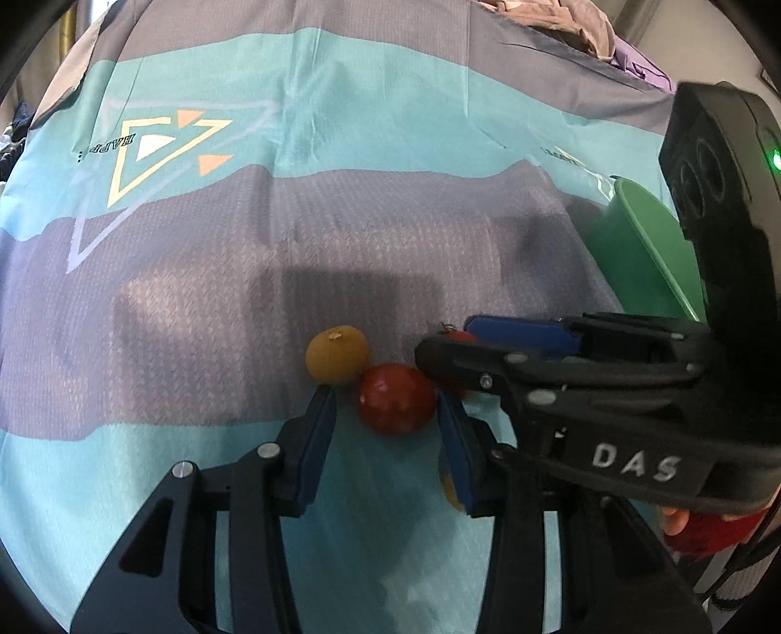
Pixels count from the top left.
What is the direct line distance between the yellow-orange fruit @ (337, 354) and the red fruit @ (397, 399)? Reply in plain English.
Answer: 2.9 centimetres
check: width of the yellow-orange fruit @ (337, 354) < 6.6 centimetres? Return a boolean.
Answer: true
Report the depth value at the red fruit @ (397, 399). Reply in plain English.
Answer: Roughly 10.5 centimetres from the viewpoint.
